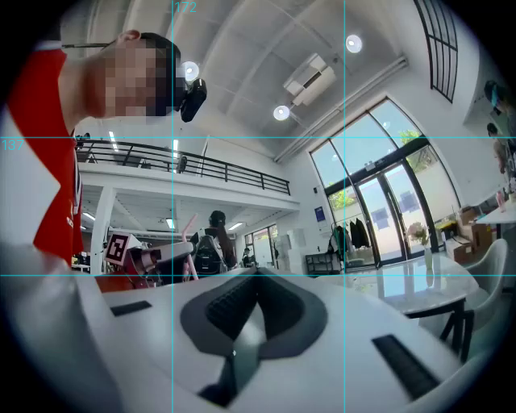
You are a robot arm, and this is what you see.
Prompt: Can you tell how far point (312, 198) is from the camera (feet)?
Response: About 13 ft.

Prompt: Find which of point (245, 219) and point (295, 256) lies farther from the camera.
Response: My answer is point (245, 219).

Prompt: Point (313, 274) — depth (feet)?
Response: Roughly 11 ft from the viewpoint.

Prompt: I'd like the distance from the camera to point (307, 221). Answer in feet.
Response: Point (307, 221) sits about 13 ft away.

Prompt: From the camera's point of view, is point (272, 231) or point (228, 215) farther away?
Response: Farther: point (272, 231)

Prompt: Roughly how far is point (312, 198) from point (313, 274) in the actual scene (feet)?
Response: Approximately 8 ft.

